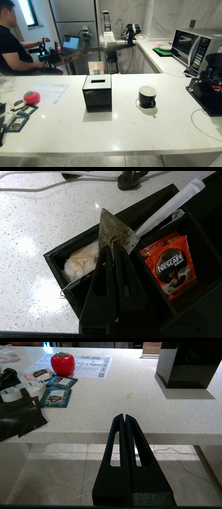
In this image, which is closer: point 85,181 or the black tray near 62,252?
the black tray near 62,252

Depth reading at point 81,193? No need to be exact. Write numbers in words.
two hundred seventy-four millimetres

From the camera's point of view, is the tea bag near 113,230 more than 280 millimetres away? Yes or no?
no

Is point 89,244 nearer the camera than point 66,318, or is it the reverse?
point 89,244

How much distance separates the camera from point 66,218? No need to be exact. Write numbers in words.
two hundred fifty-four millimetres

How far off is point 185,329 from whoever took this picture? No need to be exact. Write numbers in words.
two hundred six millimetres

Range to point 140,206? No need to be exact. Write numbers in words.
one hundred sixty-three millimetres

